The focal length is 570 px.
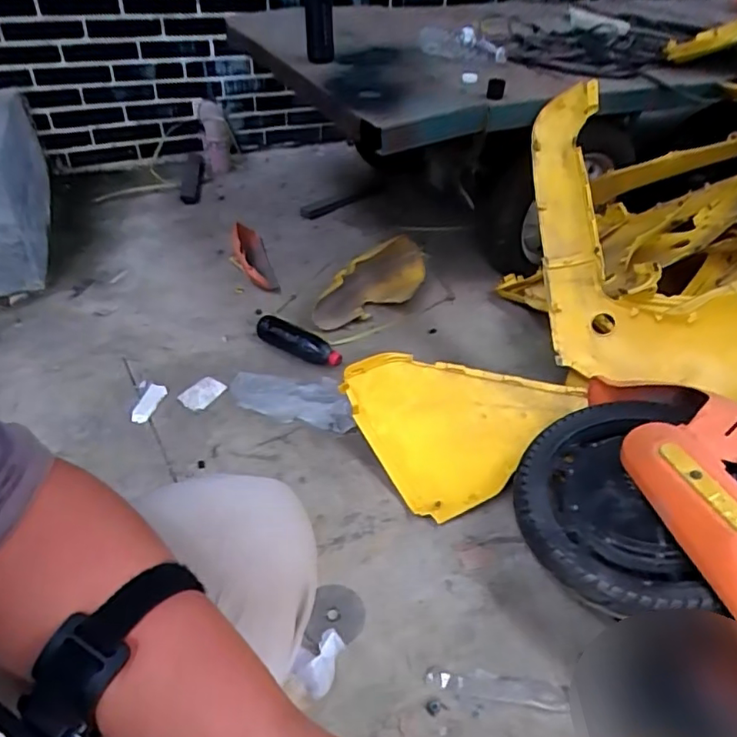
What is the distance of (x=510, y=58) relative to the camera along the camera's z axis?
1482 mm

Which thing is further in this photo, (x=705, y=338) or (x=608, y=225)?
(x=608, y=225)

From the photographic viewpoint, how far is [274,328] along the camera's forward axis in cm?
129.4

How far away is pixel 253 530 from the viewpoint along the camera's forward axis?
40.4 cm

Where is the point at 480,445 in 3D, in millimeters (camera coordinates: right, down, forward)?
(210, 145, 1069)

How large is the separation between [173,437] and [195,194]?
95.1cm

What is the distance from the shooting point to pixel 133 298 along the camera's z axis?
1.46m

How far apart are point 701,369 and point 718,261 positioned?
17.42 inches

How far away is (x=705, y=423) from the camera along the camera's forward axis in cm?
82.7

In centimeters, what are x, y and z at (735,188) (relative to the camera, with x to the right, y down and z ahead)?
(92.4, -45.5, 143.5)

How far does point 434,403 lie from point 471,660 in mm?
464

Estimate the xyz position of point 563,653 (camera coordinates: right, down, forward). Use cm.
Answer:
(27.8, 40.6, 81.1)

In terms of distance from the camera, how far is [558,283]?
1137 millimetres

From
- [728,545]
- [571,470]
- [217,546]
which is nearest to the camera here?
[217,546]

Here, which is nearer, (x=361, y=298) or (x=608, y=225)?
(x=361, y=298)

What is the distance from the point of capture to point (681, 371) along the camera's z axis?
3.363ft

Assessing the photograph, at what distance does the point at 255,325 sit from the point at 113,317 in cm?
37.2

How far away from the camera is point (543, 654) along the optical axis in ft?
2.67

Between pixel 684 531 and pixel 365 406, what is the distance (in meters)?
0.57

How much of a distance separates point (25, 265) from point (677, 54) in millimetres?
1777

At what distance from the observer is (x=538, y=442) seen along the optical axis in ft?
3.18

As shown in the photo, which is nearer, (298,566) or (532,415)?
(298,566)

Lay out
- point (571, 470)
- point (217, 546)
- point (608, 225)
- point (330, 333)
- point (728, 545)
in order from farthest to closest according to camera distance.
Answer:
point (608, 225), point (330, 333), point (571, 470), point (728, 545), point (217, 546)
